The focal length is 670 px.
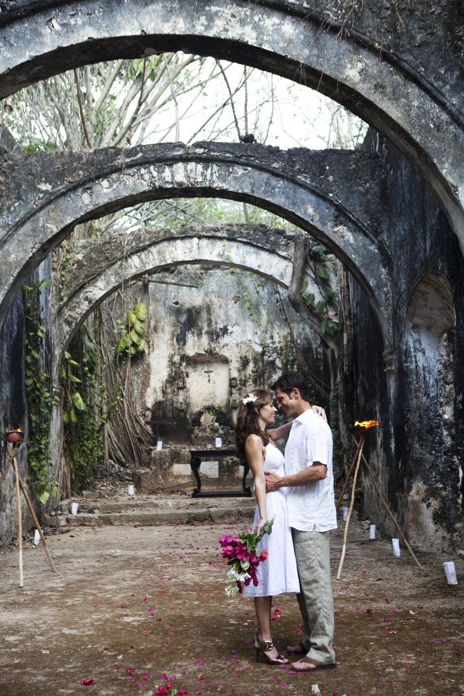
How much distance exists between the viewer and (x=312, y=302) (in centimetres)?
998

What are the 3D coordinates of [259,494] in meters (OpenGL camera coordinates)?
(0.15, -0.76, -3.51)

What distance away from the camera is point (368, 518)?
843 centimetres

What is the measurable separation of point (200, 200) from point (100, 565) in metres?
7.51

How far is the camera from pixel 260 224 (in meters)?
10.9

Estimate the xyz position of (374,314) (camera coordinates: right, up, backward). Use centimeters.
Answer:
(167, 39, -789)

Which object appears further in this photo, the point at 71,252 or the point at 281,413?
the point at 281,413

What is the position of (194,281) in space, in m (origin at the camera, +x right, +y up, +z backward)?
(-0.87, 1.54, -15.57)

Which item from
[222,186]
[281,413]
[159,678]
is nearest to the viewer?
[159,678]

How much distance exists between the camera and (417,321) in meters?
6.75

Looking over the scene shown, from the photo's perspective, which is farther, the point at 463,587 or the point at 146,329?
the point at 146,329

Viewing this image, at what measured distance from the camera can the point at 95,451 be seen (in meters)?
12.0

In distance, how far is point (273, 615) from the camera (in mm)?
4457

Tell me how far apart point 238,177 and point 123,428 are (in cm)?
821

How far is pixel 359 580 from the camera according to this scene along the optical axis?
5473 millimetres

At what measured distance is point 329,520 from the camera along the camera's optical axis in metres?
3.54

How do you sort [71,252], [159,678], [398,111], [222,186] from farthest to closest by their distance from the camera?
1. [71,252]
2. [222,186]
3. [398,111]
4. [159,678]

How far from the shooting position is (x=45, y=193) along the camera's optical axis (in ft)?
23.8

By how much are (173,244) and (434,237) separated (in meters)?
5.63

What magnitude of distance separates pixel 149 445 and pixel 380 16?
1172 centimetres

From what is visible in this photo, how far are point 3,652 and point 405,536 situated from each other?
4.13 m

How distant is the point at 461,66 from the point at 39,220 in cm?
464

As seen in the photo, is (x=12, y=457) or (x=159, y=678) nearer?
(x=159, y=678)
